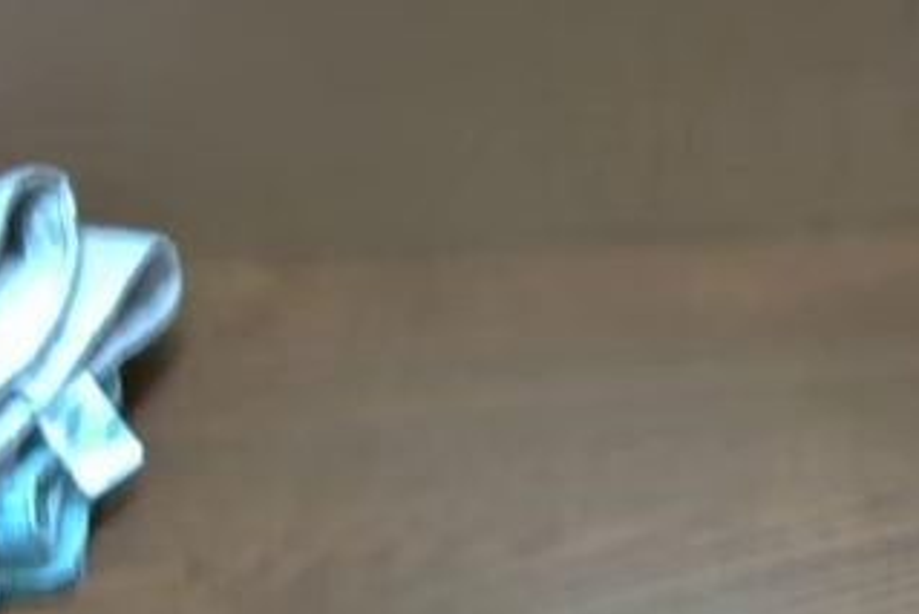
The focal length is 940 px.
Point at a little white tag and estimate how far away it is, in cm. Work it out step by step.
Location: (87, 433)
Opposite edges: (61, 395), (120, 481)
Size in pixels = √((120 − 61)² + (481 − 395)²) = 104 px
Actual size ≈ 4.9 cm
Distance = focal length × actual size ÷ size in pixels = 940 × 4.9 ÷ 104 = 44.3 cm
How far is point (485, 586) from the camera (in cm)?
45.2
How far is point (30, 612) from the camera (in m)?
0.432
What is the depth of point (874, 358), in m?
0.585
